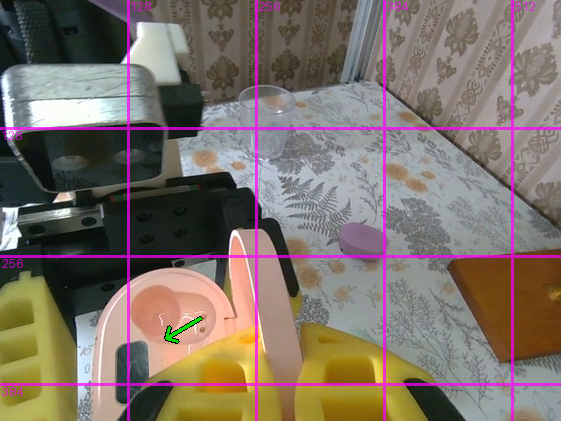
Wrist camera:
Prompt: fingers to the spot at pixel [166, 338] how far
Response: Close to 4 cm.

